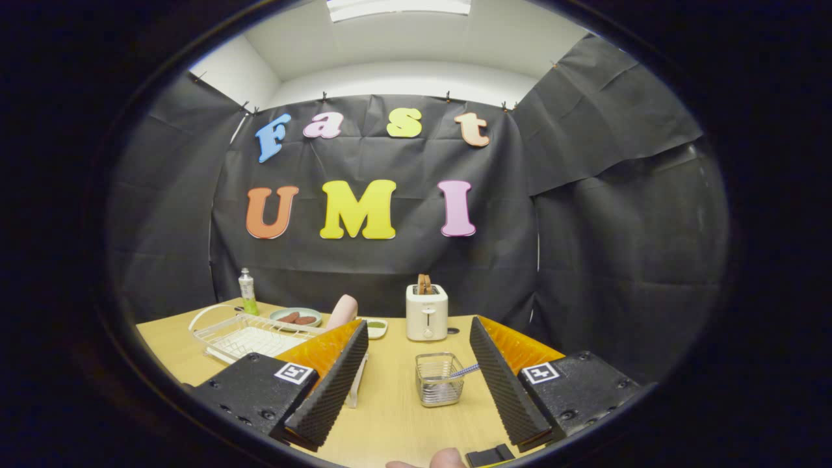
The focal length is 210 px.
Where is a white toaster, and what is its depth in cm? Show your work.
Position in the image: (426, 317)
Opposite edges: (405, 312), (447, 312)
Size in the image = 447 - 405 = 42 px
Real size: about 11.8 cm
Distance from the camera = focal length * real size / size in the image = 210 * 11.8 / 42 = 59.0 cm
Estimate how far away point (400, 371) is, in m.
0.38
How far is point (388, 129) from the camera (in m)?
0.93
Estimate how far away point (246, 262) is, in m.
0.79
